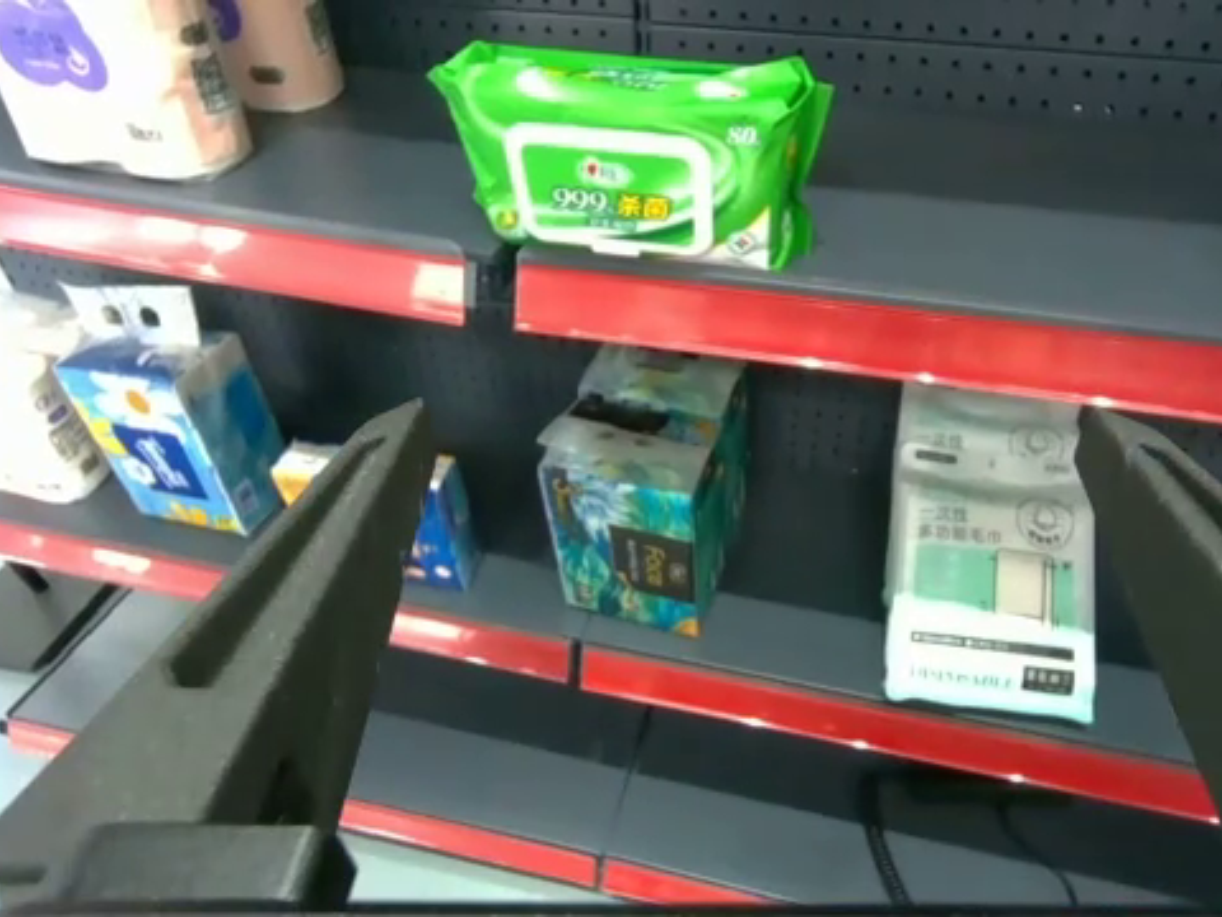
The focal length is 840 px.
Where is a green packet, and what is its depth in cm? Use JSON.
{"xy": [640, 154], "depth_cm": 42.7}
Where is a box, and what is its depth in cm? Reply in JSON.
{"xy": [166, 393], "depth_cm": 70.5}
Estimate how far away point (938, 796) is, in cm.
101.2
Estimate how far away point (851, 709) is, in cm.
70.2
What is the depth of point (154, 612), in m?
1.190
